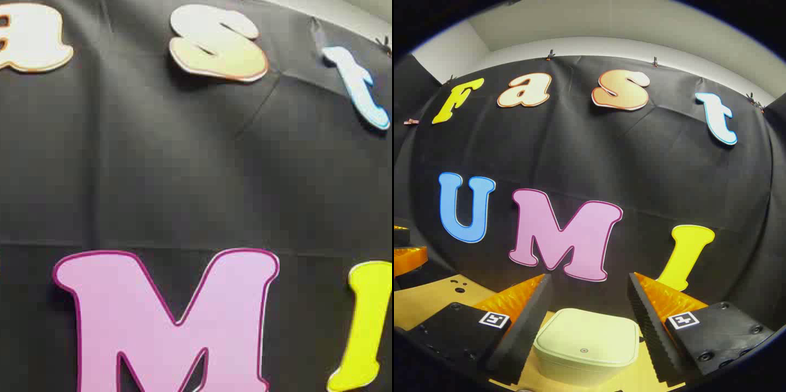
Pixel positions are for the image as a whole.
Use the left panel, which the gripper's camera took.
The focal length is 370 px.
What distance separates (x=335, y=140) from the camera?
51.3 cm

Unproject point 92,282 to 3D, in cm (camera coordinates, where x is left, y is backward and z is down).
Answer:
(10.5, -34.7, 10.0)

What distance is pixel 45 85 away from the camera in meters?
0.42

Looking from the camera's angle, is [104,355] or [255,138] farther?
[255,138]

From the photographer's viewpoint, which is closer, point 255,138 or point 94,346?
point 94,346

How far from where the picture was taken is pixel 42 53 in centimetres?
43.7

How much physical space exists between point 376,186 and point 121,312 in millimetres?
433

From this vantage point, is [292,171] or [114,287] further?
[292,171]

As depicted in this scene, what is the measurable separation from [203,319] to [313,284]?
6.19 inches

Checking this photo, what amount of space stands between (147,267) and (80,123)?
0.682 ft

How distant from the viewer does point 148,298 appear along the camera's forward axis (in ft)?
1.19

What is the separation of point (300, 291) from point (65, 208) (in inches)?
11.85

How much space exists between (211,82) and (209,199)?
19.6 centimetres

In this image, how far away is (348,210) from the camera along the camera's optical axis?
1.572 ft

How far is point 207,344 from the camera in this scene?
1.223 ft

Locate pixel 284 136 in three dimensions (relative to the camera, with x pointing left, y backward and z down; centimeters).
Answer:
(-12.3, -48.1, -9.6)

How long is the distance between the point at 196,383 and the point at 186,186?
10.18 inches

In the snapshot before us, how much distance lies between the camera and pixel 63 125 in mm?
400

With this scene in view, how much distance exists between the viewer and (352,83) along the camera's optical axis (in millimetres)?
582

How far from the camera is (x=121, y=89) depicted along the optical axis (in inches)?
17.29

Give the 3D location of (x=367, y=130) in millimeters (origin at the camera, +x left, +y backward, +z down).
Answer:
(-290, -548, -138)
